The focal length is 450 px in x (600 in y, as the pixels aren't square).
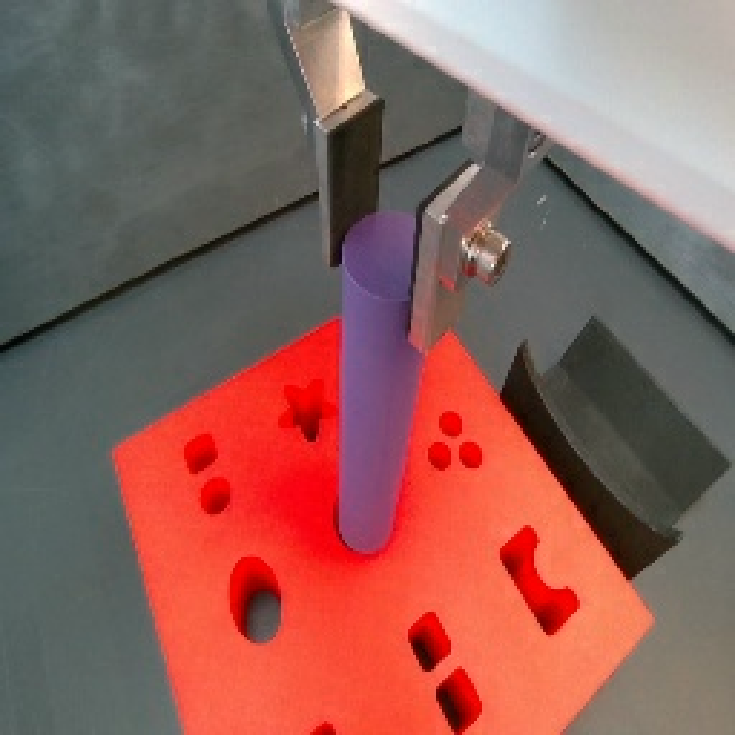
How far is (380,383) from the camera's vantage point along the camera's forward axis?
0.162m

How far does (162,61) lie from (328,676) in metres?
0.388

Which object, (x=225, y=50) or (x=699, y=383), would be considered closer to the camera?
(x=699, y=383)

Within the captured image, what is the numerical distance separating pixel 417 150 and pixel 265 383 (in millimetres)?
310

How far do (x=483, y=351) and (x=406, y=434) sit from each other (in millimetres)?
209

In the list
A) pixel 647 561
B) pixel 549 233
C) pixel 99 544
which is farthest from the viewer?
pixel 549 233

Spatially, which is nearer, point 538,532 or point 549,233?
point 538,532

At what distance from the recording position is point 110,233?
384mm

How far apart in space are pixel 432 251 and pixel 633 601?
0.219m

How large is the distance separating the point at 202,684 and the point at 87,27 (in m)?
0.384

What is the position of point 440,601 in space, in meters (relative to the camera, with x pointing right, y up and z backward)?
(0.044, -0.093, -0.242)

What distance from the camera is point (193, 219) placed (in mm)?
412

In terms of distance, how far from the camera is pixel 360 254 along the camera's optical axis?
0.148 m

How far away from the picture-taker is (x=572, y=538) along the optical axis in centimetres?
26.0

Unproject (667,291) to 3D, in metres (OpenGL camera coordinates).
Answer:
(0.291, 0.056, -0.420)

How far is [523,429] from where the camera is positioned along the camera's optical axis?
1.034ft

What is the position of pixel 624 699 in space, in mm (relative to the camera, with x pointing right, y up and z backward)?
(158, -147, -266)

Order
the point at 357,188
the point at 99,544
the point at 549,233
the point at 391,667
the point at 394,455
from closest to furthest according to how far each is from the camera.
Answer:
the point at 357,188, the point at 394,455, the point at 391,667, the point at 99,544, the point at 549,233

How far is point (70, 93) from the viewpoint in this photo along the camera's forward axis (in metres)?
0.362

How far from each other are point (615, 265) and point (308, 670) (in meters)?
0.394

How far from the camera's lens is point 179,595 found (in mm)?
238

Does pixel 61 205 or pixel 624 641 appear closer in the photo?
pixel 624 641

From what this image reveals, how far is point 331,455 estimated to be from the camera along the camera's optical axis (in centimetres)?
27.8
